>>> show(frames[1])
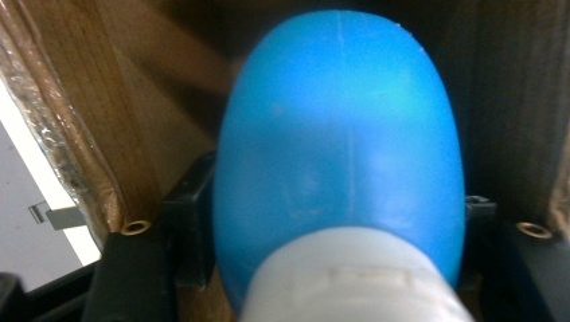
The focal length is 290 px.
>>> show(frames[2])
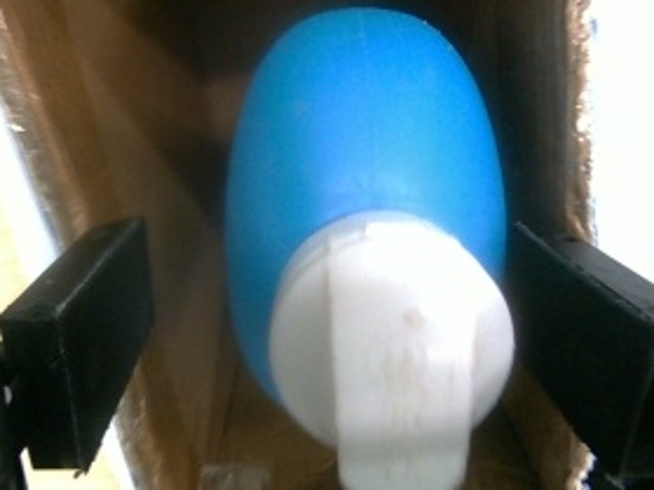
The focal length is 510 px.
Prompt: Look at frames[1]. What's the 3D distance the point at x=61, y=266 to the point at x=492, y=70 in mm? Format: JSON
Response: {"value_mm": 413}

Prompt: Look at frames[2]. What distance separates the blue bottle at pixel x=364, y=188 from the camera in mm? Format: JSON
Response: {"value_mm": 69}

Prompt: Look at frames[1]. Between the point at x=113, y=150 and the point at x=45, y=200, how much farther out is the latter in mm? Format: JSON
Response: {"value_mm": 228}

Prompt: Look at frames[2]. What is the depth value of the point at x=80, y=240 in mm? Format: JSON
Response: {"value_mm": 80}

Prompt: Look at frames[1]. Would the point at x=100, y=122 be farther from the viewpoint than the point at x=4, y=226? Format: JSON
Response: {"value": false}

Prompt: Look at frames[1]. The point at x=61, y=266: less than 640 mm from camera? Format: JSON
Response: {"value": true}

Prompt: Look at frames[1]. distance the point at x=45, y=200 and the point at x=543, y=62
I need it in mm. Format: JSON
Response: {"value_mm": 381}

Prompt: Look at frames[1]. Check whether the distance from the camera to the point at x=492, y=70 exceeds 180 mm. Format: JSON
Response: {"value": false}

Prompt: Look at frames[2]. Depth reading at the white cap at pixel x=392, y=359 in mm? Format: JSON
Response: {"value_mm": 53}

